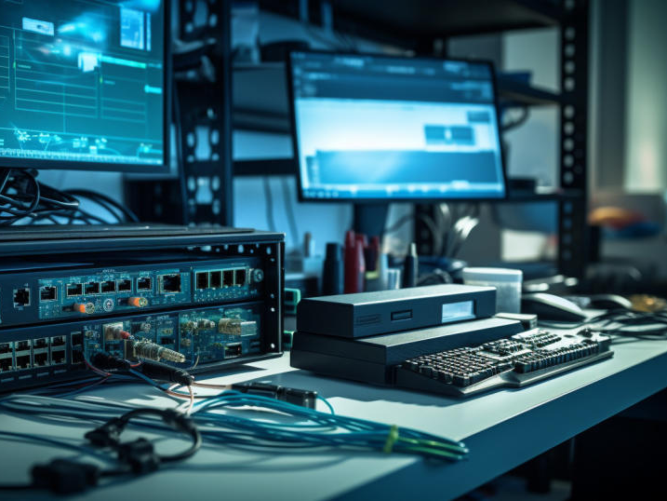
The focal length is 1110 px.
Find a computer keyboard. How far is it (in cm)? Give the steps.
Pixel: (501, 362)
Opposite edges: (397, 381), (609, 344)
Size in pixels = √((609 - 397)² + (381 - 344)²) = 215 px
True size ≈ 27.0 cm
Distance = focal length × true size / size in pixels = 1110 × 27.0 / 215 = 139.4 cm
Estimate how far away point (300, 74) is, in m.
1.936
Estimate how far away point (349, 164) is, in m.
1.980
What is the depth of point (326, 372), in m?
1.418
